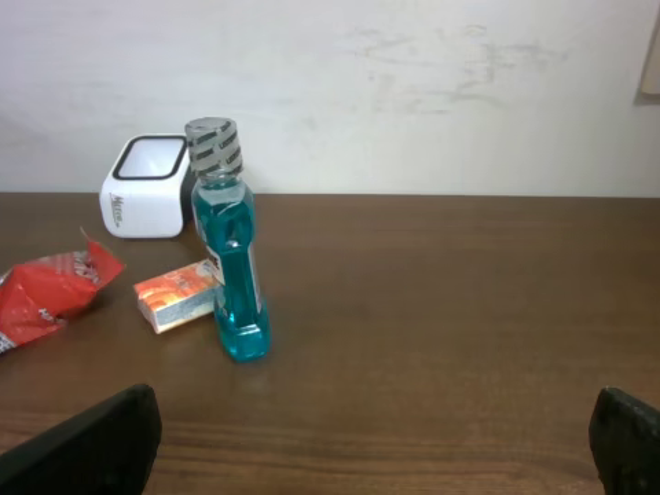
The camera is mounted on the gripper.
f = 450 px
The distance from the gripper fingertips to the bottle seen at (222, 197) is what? 21.7 cm.
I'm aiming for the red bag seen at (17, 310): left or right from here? Left.
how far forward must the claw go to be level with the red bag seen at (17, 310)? 21.8 cm.
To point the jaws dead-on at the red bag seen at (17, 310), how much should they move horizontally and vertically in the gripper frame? Left by 27.8 cm, then down by 11.6 cm.
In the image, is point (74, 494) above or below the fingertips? Below.
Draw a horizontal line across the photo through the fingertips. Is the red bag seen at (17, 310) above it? Yes.
